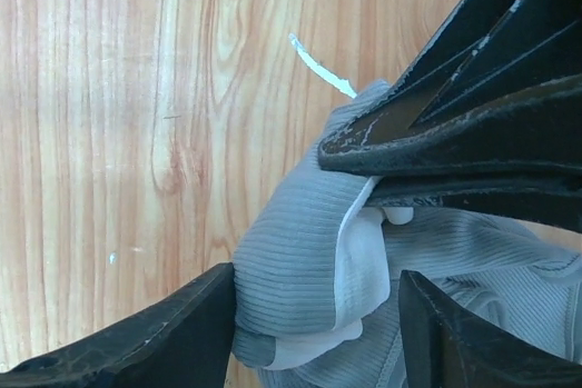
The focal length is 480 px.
the cloth @ (322,257) from gripper fingertips (cm) ... 2
